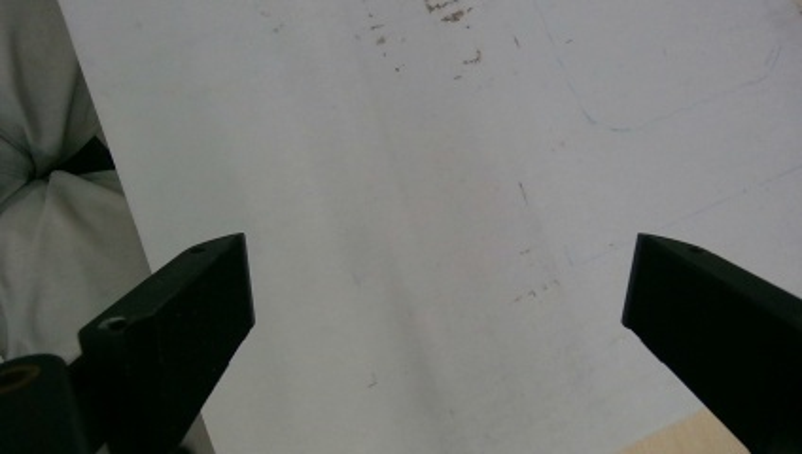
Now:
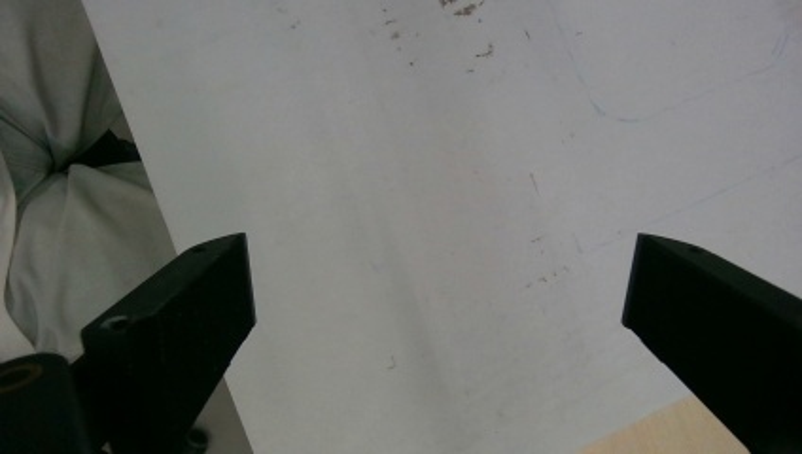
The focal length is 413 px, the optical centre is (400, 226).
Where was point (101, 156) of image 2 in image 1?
[85, 163]
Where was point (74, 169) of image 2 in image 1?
[55, 175]
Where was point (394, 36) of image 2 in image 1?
[379, 41]
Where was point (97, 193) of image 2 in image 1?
[77, 201]
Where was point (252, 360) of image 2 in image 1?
[225, 376]
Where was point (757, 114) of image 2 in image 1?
[752, 124]
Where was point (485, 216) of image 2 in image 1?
[472, 226]
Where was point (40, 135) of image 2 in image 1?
[21, 140]
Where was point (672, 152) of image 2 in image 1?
[666, 162]
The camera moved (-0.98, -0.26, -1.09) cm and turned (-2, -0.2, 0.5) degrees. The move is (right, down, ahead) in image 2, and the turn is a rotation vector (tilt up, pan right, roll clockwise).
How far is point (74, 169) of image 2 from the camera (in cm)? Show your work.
Same point in image 1: (55, 175)
Lens distortion: small
With the camera's turn undone = (55, 175) rotated by (2, 0.2, -0.5) degrees = (55, 163)
Disparity in x = 55 - 74 = -19 px
Pixels from centre = 55 - 400 = -345 px
Depth = (focal length * move right - pixels from centre * move ahead) / disparity = (413 * (-0.98) - (-345) * (-1.09)) / (-19) = (-404.74 - 376.05) / (-19) = -780.79 / (-19) = 41.1 cm
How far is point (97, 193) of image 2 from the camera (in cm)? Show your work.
Same point in image 1: (77, 201)
Lens distortion: small
With the camera's turn undone = (77, 201) rotated by (2, 0.2, -0.5) degrees = (78, 189)
Disparity in x = 78 - 97 = -19 px
Pixels from centre = 78 - 400 = -322 px
Depth = (focal length * move right - pixels from centre * move ahead) / disparity = (413 * (-0.98) - (-322) * (-1.09)) / (-19) = (-404.74 - 350.98) / (-19) = -755.72 / (-19) = 39.8 cm
